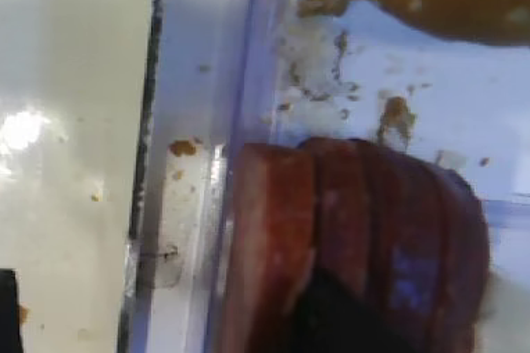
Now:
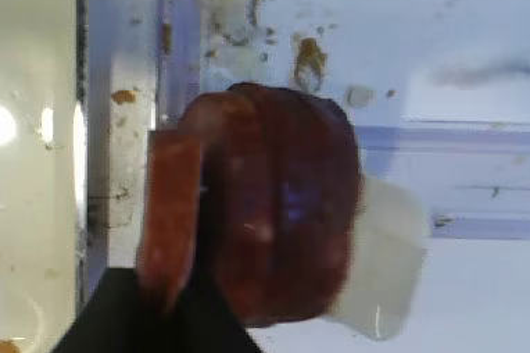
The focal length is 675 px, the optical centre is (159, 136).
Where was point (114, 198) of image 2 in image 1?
[162, 256]
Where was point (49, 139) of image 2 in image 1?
[96, 189]
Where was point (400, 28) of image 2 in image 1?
[500, 95]
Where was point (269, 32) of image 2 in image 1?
[353, 88]
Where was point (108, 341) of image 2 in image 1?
on the gripper
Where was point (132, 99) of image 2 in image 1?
[192, 151]
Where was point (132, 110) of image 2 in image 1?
[191, 163]
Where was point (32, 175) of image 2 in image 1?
[75, 229]
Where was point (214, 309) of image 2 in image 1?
on the gripper
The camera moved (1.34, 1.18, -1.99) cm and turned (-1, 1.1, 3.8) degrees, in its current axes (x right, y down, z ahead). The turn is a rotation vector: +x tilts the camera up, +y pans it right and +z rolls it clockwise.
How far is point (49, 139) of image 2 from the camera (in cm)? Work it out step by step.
Same point in image 1: (96, 189)
Lens distortion: small
With the camera's turn undone = (96, 189) rotated by (1, -1.1, -3.8) degrees = (86, 182)
Parallax in y = 182 - 139 = 43 px
Pixels from centre = 182 - 136 = 46 px
Depth = (focal length × move down - pixels from centre × move ahead) / parallax = (675 × 1.18 - 46 × (-1.99)) / 43 = (796.5 - (-91.54)) / 43 = 888.04 / 43 = 20.7 cm
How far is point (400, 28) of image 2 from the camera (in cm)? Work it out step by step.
Same point in image 1: (500, 95)
Lens distortion: small
With the camera's turn undone = (500, 95) rotated by (1, -1.1, -3.8) degrees = (481, 62)
Parallax in x = 481 - 400 = 81 px
Pixels from centre = 481 - 159 = 322 px
Depth = (focal length × move right - pixels from centre × move ahead) / parallax = (675 × 1.34 - 322 × (-1.99)) / 81 = (904.5 - (-640.78)) / 81 = 1545.28 / 81 = 19.1 cm
